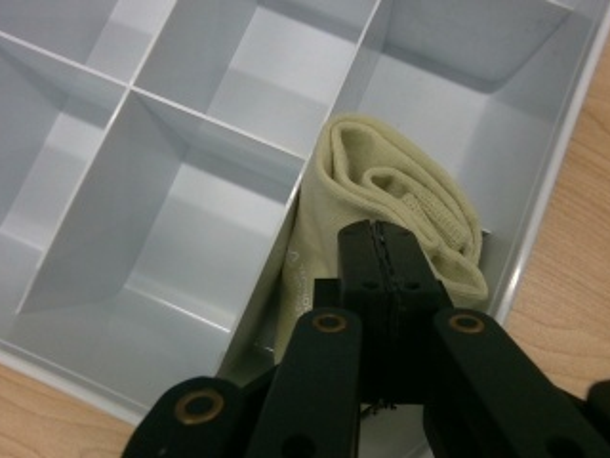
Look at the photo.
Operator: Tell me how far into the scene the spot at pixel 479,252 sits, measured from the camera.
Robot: About 10.6 cm.
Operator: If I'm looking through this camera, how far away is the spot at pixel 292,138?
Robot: Roughly 18.5 cm from the viewpoint.
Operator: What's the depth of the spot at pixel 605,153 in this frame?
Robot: Maybe 17.3 cm.
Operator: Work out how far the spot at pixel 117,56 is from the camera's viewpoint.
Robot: Looks like 19.7 cm.
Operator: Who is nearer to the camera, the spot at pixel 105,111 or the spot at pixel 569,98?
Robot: It looks like the spot at pixel 569,98 is nearer.
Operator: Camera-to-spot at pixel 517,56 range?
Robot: Its depth is about 15.3 cm.
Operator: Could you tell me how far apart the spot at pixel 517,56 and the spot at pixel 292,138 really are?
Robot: It's about 9.6 cm.
